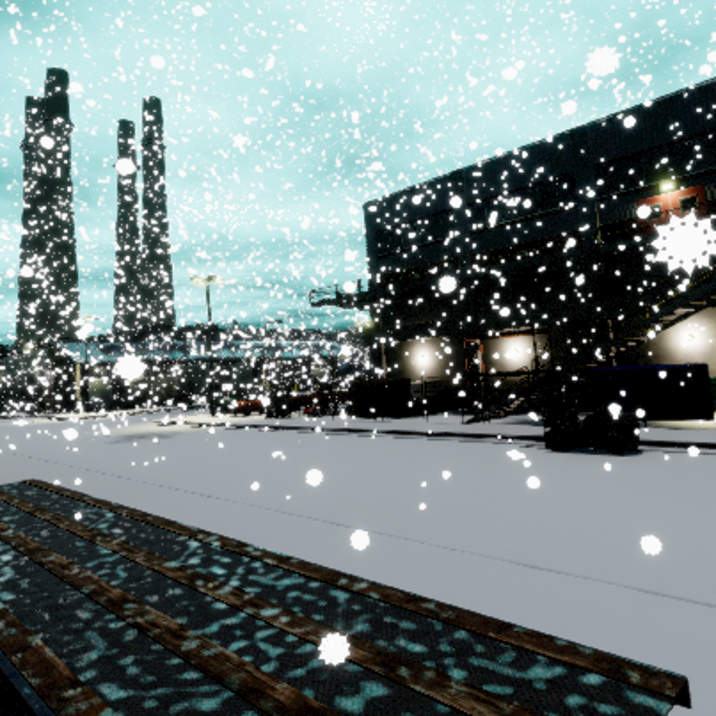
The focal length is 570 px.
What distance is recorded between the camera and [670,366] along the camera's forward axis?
19975 millimetres

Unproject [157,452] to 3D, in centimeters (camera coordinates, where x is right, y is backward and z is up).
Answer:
(-860, -2470, -392)

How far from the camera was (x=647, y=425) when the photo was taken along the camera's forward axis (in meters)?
22.3

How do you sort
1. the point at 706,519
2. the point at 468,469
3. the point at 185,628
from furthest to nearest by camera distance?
the point at 468,469
the point at 706,519
the point at 185,628

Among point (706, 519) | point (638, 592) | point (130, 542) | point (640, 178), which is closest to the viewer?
point (130, 542)

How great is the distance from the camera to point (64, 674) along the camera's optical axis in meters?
3.13

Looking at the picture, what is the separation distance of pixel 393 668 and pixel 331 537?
21.6 feet

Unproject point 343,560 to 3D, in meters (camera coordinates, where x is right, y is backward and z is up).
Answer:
(-0.21, -8.25, -2.80)

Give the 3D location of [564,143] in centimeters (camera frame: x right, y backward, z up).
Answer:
(1135, -3051, 1194)

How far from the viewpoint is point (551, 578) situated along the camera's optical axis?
7.11 metres

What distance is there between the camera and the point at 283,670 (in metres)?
3.06

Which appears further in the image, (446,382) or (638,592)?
(446,382)

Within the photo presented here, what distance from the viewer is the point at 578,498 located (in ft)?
39.6

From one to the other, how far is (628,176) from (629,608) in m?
27.5

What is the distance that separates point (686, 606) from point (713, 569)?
7.00ft

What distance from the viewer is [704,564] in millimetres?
8023

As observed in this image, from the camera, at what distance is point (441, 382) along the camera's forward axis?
113 ft

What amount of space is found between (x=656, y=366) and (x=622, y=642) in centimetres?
1710

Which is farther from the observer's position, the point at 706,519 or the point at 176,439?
the point at 176,439

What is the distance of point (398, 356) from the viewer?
39713 mm

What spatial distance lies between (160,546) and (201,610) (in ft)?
5.71

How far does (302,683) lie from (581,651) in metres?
1.41

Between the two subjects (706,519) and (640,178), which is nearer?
(706,519)
